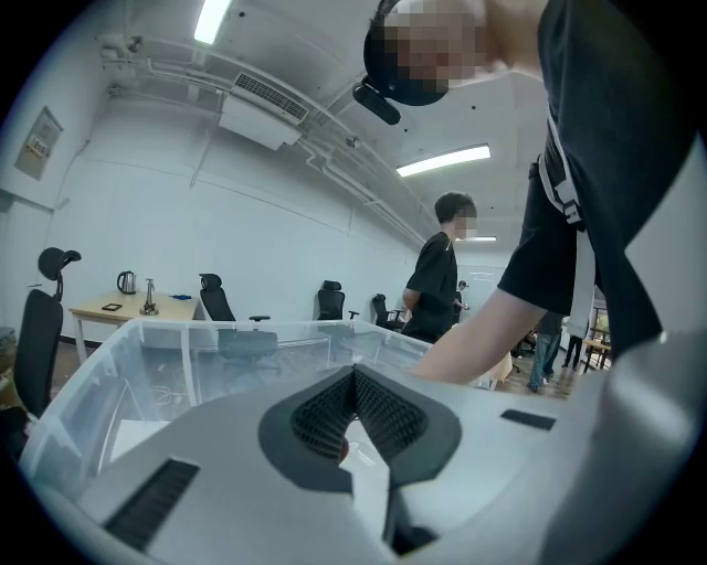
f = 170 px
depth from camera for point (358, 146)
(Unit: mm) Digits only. 1685
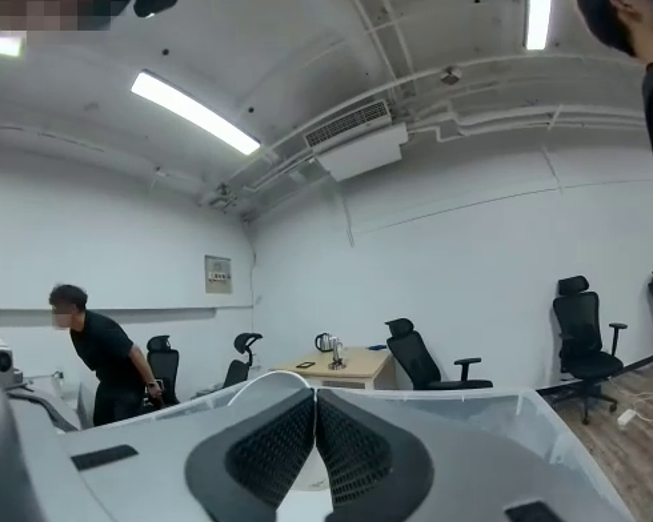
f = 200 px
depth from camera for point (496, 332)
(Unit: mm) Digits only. 1643
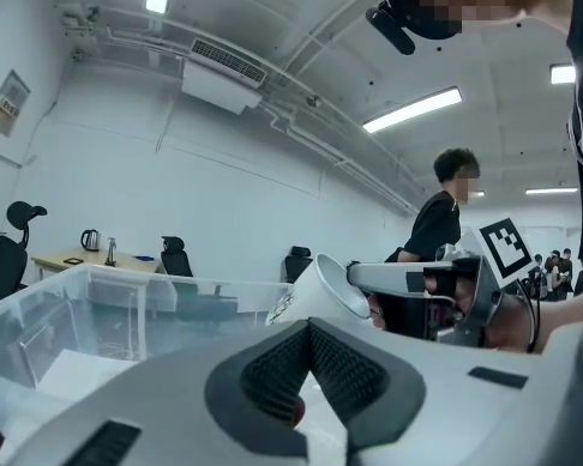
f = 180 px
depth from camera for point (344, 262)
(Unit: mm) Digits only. 3607
